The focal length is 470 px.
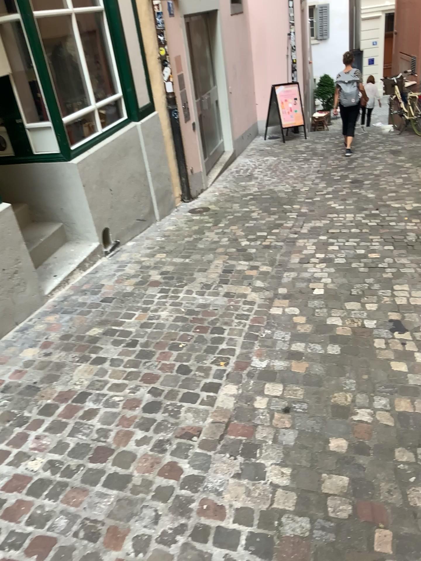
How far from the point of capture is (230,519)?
1.66 metres

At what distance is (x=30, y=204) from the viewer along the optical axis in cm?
394

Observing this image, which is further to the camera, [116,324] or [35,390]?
[116,324]

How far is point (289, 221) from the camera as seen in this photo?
491 centimetres

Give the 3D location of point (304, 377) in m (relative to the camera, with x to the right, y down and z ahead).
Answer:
(0.49, 0.53, 2.40)

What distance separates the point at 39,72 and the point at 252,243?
2.24 m

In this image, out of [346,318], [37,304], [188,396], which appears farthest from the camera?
[37,304]

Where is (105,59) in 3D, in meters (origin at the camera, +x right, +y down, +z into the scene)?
(-0.97, -2.00, 4.34)

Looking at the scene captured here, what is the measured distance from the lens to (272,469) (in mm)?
1864

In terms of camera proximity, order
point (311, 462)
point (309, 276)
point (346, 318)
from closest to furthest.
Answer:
point (311, 462) < point (346, 318) < point (309, 276)

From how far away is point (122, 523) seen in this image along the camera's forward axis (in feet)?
5.48

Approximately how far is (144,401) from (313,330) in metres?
1.11

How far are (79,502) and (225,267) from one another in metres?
2.35

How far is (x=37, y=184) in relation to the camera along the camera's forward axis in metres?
3.98

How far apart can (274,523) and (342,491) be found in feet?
0.97

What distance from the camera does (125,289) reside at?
3.55 metres

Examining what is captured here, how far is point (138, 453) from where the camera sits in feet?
6.51

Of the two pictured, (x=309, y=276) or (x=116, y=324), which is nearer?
(x=116, y=324)

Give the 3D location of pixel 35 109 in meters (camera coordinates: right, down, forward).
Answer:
(-1.39, -1.32, 3.73)

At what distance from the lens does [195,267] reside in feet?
12.7

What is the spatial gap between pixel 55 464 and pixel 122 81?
377 cm

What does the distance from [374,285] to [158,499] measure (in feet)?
7.19

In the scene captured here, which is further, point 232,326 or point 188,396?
point 232,326
